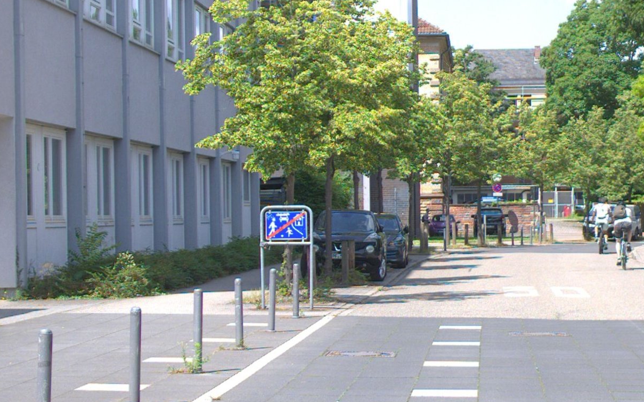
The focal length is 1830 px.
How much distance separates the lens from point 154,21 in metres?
43.3

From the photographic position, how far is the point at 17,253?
31574 millimetres

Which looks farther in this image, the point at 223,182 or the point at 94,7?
the point at 223,182

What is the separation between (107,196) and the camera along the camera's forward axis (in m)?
38.4

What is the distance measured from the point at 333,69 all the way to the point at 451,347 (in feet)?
30.6

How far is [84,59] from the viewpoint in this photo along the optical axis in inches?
1402

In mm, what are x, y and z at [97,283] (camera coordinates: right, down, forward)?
(-3894, 1428, 31880)

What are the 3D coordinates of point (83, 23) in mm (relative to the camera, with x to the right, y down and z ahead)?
(-4598, -3402, 35564)

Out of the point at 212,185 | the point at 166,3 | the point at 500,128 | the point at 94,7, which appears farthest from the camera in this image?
the point at 500,128

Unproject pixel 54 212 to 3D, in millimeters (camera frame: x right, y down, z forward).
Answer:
(-4932, 210, 33841)

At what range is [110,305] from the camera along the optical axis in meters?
29.5

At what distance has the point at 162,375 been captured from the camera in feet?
56.5

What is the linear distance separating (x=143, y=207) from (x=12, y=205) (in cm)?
936

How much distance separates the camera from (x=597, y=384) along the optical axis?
1669cm

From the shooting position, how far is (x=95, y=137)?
1426 inches

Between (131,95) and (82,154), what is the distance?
4066 mm

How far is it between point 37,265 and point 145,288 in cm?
189

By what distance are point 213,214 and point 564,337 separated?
28070 millimetres

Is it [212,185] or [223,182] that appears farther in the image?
[223,182]

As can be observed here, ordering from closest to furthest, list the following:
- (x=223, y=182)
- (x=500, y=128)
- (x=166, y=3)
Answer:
1. (x=166, y=3)
2. (x=223, y=182)
3. (x=500, y=128)

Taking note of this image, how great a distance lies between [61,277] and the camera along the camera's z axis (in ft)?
112

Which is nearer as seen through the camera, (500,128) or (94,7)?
(94,7)

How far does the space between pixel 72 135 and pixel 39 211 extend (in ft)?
12.6
